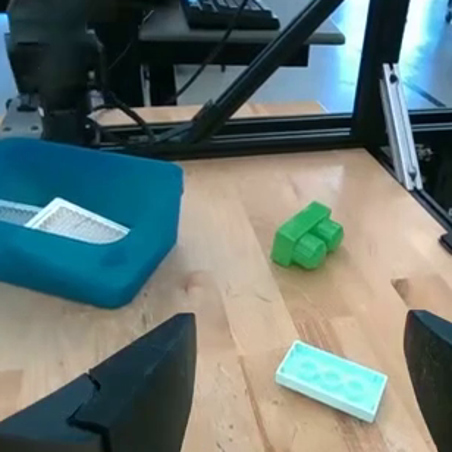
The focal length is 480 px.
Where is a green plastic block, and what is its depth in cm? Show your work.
Pixel: (310, 237)
Opposite edges: (278, 262), (332, 221)
Size in pixels = √((332 − 278)² + (262 − 221)²) = 68 px
Physical size ≈ 6.0 cm
Distance = focal length × physical size ÷ size in pixels = 480 × 6.0 ÷ 68 = 42.4 cm
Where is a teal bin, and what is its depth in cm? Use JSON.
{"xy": [25, 172], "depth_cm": 44.6}
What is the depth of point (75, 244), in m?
0.316
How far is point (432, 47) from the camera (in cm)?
392.8
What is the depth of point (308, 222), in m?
0.405
